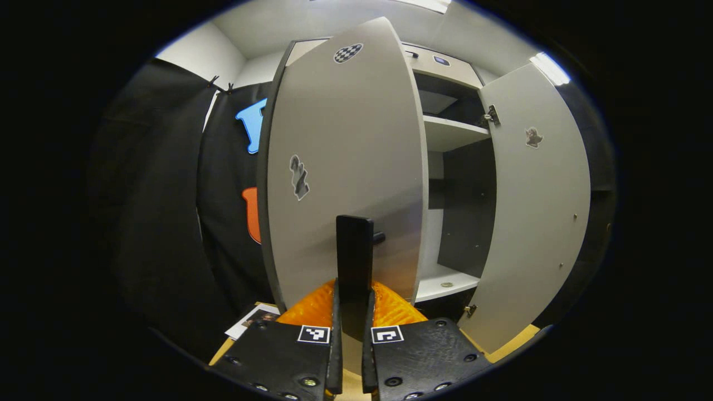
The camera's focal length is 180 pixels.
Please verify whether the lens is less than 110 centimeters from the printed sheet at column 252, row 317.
yes

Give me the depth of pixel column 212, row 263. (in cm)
64.5 centimeters, roughly.

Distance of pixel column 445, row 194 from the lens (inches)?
I'd say 21.8 inches.

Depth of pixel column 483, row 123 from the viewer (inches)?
Roughly 12.0 inches from the viewpoint.

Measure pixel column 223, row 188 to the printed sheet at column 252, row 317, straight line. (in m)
Approximately 0.648 meters.

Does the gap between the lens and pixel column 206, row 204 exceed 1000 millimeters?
no

